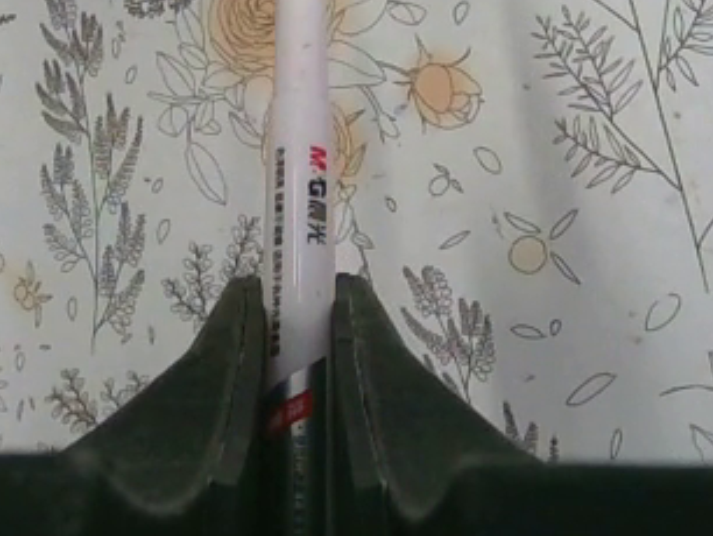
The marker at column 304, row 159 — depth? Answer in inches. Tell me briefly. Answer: 5.2 inches from the camera.
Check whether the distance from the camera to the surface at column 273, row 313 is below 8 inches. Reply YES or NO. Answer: YES
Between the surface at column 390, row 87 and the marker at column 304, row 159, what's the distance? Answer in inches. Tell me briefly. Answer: They're about 4.5 inches apart.
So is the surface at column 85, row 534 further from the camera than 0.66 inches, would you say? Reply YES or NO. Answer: YES
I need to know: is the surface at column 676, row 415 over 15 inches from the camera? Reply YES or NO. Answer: NO
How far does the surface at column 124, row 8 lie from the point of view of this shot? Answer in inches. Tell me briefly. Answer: I'd estimate 10.4 inches.
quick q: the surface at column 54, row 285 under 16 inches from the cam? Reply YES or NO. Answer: YES
